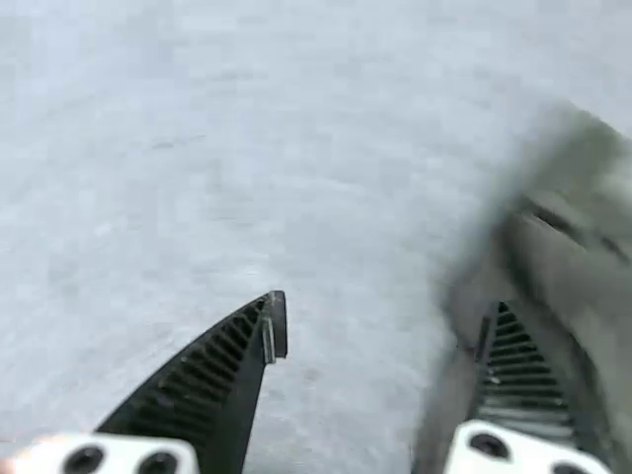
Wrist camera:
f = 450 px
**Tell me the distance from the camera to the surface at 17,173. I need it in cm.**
24 cm

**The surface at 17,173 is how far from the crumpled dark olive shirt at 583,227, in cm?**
32 cm

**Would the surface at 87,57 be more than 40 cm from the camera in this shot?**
No

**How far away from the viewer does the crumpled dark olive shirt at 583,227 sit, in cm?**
27 cm

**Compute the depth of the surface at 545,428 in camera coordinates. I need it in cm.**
8 cm

